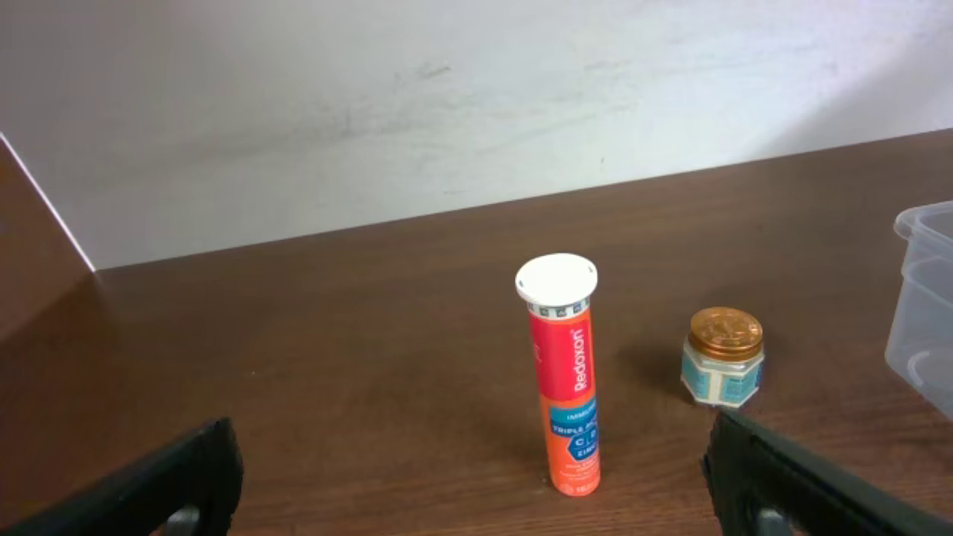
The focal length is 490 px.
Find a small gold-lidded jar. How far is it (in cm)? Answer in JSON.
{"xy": [722, 350], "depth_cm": 27.2}
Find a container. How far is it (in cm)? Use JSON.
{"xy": [557, 277], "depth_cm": 20.0}
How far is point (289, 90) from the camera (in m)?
0.57
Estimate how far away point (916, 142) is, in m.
0.57
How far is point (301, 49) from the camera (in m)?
0.55
